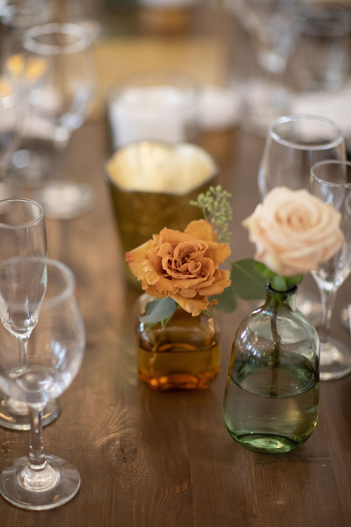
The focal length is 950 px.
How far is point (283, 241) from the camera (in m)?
0.650
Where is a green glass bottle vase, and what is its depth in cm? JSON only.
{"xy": [272, 378], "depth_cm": 74.6}
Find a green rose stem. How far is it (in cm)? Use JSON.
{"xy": [277, 342], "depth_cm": 74.1}
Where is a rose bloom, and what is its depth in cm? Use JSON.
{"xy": [182, 266], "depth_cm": 73.4}
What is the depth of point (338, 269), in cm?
84.6
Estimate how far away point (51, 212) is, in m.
1.109
